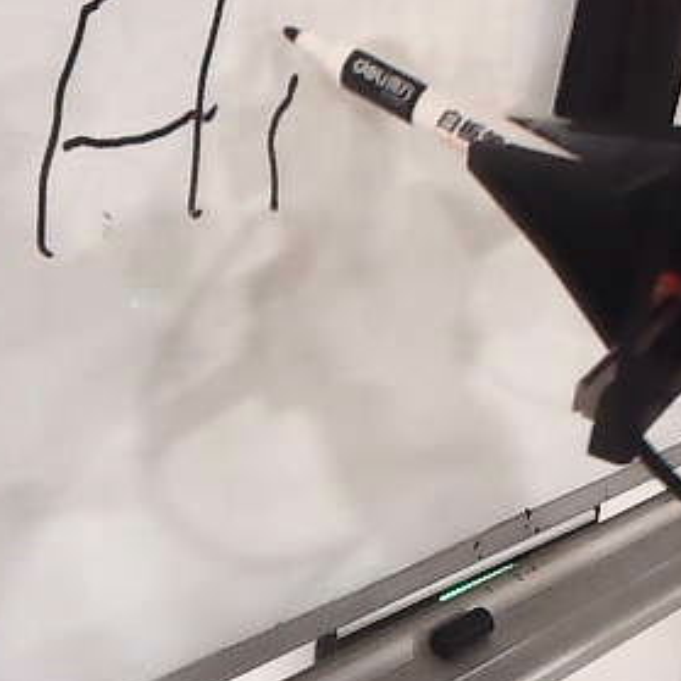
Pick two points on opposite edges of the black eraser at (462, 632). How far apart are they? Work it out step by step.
True size: about 3.4 cm
Edge pixels: (433, 648), (492, 618)
Apparent size = sqrt((492 - 433)^2 + (648 - 618)^2) = 66 px
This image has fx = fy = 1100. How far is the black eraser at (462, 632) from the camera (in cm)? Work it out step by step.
Distance = focal length * true size / apparent size = 1100 * 3.4 / 66 = 56.7 cm
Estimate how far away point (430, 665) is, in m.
0.539
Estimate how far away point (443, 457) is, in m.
0.524
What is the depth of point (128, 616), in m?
0.432
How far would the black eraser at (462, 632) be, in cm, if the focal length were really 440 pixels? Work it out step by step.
Distance = focal length * true size / apparent size = 440 * 3.4 / 66 = 22.7 cm
